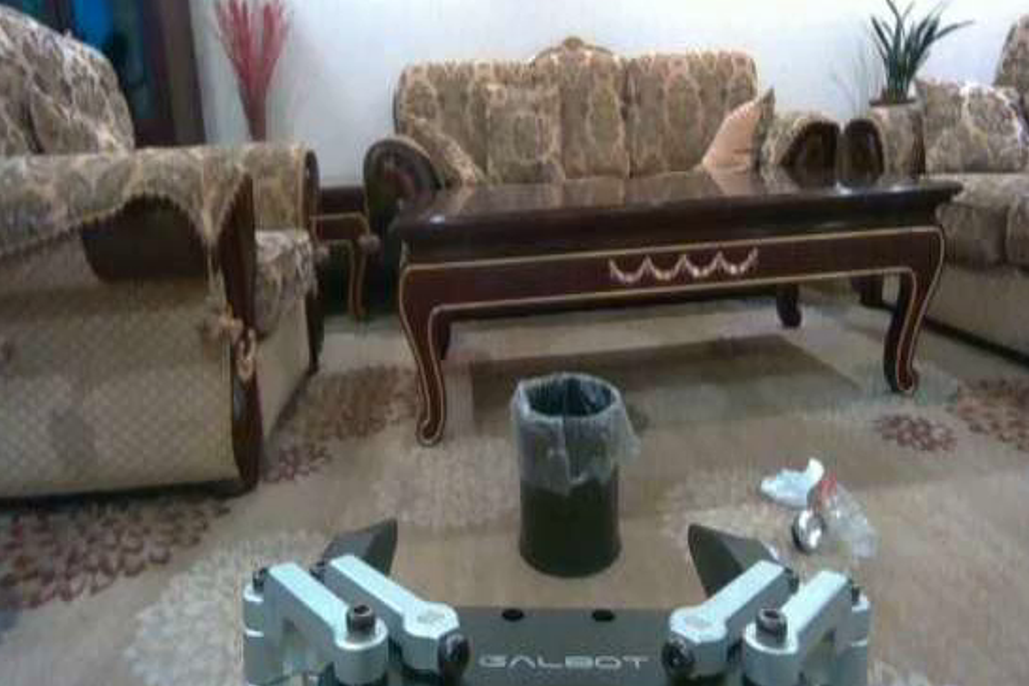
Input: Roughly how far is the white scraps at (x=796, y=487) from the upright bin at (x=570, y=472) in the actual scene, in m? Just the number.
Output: 0.608
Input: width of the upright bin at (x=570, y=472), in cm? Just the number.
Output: 20.8
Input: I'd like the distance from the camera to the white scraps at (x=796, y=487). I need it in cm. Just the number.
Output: 143.2
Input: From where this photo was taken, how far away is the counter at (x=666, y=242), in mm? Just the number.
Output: 1775
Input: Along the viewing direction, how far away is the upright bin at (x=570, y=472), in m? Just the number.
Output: 1.196
